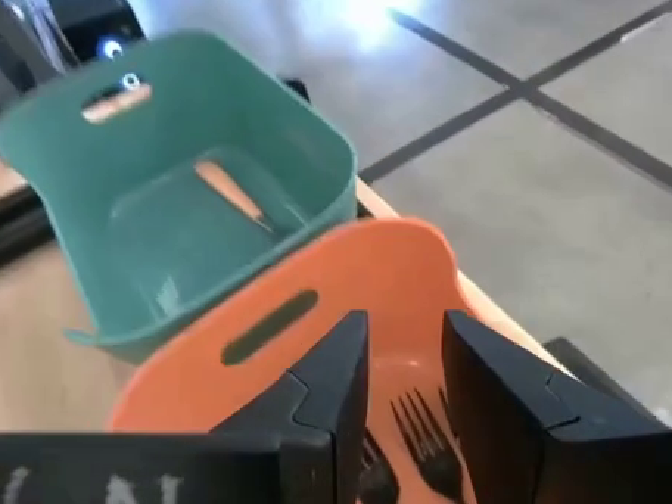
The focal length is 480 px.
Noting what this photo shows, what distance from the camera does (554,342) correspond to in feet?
2.185

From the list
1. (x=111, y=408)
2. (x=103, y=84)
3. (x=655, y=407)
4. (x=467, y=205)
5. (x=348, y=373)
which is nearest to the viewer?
(x=348, y=373)

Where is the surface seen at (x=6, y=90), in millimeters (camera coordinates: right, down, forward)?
(-1509, -743, 2303)

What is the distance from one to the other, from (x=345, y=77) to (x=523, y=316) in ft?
4.290

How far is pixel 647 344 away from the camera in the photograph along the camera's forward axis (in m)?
1.104

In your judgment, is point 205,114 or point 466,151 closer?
point 205,114

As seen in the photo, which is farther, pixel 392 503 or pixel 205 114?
pixel 205 114

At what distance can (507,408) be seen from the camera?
0.070 meters

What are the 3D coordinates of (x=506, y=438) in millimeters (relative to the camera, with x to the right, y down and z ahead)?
(26, 28, 71)

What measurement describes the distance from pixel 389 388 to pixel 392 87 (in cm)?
180.8

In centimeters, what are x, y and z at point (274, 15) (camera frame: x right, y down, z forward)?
(-31.2, -123.1, 251.6)

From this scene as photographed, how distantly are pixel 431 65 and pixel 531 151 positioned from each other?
0.653 m

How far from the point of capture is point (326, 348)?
0.274ft

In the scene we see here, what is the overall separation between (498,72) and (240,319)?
1.907 m

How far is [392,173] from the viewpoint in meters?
1.638

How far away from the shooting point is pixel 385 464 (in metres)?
0.280

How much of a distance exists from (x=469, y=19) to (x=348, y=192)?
7.248 feet

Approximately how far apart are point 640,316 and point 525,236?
369 millimetres

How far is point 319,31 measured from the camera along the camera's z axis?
2324 millimetres

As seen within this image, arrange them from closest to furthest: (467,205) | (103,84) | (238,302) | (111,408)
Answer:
(238,302), (111,408), (103,84), (467,205)

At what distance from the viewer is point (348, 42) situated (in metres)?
2.214

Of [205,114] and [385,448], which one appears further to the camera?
[205,114]

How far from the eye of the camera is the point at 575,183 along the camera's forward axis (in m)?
1.444
